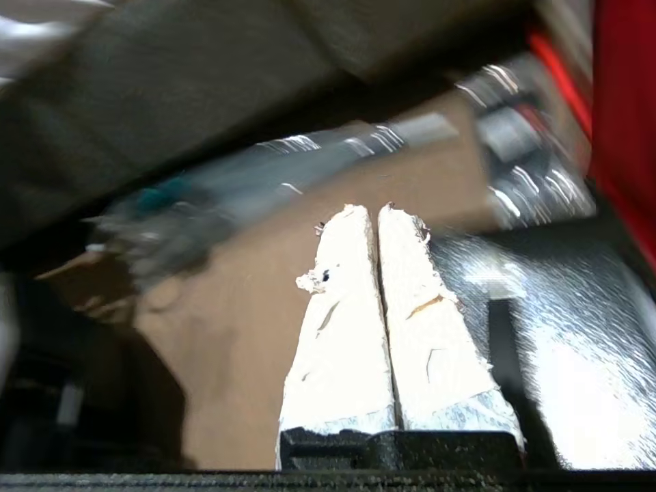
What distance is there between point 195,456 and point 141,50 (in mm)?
511

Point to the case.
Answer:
(585,327)

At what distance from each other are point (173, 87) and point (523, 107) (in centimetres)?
46.2

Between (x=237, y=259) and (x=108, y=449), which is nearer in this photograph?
(x=108, y=449)

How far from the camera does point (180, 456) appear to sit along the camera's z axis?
56.3 cm

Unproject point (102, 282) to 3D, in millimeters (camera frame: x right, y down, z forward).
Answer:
(-410, 67, 801)

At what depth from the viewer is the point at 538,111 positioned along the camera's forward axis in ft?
1.797

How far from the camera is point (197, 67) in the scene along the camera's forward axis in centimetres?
56.4

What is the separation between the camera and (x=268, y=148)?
683 millimetres

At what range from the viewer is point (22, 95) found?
0.579m

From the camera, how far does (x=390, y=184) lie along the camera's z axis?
0.625 meters

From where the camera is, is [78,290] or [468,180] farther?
[78,290]

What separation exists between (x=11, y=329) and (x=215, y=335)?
0.269 meters

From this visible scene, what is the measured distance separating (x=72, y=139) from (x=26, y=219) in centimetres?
23.9

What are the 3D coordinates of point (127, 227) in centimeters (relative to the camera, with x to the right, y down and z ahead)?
(-34.4, -3.1, 75.5)

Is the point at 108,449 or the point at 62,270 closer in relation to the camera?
the point at 108,449

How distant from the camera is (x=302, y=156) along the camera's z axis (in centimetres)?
66.8

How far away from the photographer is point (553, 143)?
518 millimetres
